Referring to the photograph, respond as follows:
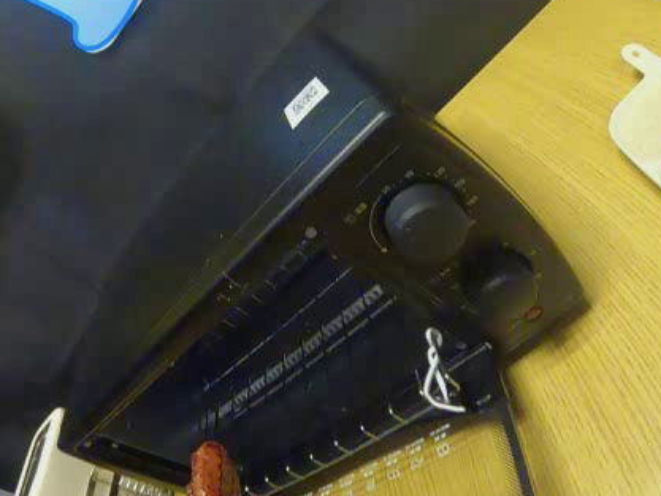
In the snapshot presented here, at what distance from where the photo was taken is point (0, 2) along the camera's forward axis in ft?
1.367

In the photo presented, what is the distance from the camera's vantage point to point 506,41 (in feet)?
1.597

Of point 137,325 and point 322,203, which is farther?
point 137,325

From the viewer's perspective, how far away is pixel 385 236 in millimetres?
222

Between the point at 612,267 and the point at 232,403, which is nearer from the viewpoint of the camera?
the point at 612,267

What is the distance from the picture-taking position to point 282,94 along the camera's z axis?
0.309 metres

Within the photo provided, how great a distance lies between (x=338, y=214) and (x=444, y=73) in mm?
372

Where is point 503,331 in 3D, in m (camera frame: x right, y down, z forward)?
(0.097, 0.049, 0.269)

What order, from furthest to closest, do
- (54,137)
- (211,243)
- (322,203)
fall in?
(54,137) > (211,243) > (322,203)

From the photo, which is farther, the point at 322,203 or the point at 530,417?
the point at 530,417

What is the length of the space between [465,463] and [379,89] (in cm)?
21.3

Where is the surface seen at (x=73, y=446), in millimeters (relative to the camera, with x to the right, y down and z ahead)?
(-169, 152, 287)

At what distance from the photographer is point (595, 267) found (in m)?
0.285

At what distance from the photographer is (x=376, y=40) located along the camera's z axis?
48.4 centimetres

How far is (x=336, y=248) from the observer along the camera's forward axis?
22.2 cm

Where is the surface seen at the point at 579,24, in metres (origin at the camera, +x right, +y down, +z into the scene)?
(0.247, -0.238, 0.397)

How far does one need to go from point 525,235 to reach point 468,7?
363 mm

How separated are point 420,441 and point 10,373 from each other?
683 mm

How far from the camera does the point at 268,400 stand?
0.400 metres

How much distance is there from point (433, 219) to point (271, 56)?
1.212 feet

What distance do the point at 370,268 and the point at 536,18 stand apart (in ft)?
1.383

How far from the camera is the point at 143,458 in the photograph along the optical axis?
310 mm

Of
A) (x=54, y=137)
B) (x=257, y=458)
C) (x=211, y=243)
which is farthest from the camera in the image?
(x=54, y=137)
